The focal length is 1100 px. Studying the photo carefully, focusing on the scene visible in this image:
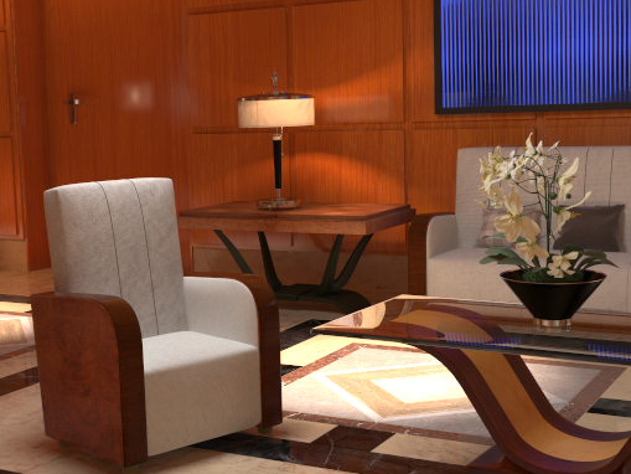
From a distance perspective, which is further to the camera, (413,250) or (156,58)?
(156,58)

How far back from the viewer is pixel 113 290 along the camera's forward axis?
4047 millimetres

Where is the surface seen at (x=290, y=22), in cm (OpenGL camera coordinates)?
(-16, 137, -710)

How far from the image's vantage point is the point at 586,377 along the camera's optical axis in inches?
194

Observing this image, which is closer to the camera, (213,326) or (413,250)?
(213,326)

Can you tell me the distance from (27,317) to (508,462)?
3825mm

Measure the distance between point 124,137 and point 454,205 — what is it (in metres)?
2.77

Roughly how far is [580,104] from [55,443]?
3.63 meters

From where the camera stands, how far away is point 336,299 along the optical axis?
21.1 feet

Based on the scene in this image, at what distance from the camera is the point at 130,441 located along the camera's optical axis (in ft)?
12.0

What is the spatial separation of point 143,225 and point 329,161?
3.03m

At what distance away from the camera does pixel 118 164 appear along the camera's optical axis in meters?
8.28

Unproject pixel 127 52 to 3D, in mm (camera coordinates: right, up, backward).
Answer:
(-1403, 1373, -8110)

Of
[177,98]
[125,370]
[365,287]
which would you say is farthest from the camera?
[177,98]

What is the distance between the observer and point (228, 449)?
156 inches

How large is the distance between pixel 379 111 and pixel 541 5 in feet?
3.77

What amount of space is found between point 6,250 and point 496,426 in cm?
579

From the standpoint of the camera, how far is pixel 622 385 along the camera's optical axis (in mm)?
4793

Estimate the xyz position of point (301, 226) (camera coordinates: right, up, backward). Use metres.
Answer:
(-0.08, 0.06, -6.22)

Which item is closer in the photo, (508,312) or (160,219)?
(508,312)

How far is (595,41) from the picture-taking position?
245 inches

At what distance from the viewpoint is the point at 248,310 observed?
4049mm

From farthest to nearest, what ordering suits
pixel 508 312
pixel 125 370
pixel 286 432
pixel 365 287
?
pixel 365 287 > pixel 286 432 > pixel 508 312 > pixel 125 370
